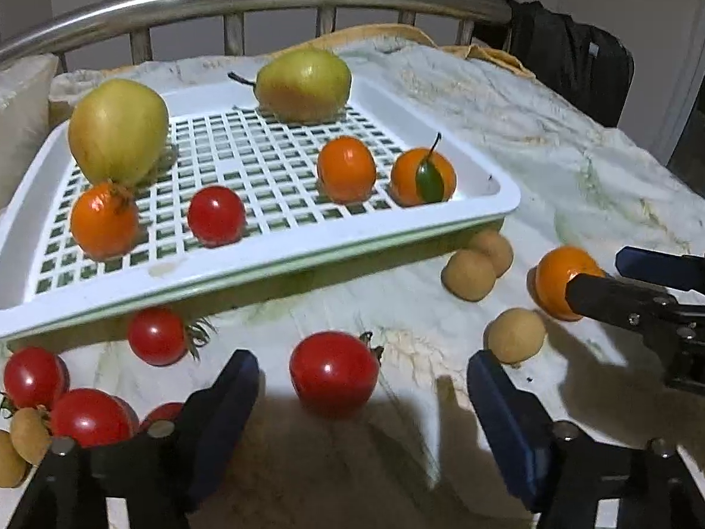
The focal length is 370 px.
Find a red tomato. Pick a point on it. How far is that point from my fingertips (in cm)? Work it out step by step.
Where the fingertips would meet: pixel (360, 356), depth ≈ 13.1 cm
Red tomato: pixel (333, 371), depth ≈ 12.1 cm
Ahead = object depth − fingertip depth = 12.1 − 13.1 = -1.0 cm
Right of the fingertips ≈ -0.9 cm
Down from the fingertips ≈ 0.3 cm
Distance = √(ahead² + right² + down²) = √((-1.0)² + (-0.9)² + 0.3²) = 1.4 cm
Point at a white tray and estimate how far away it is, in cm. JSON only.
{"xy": [228, 263], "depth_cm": 13.6}
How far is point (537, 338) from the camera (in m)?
0.149
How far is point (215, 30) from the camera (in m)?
1.148
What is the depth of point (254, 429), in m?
0.123
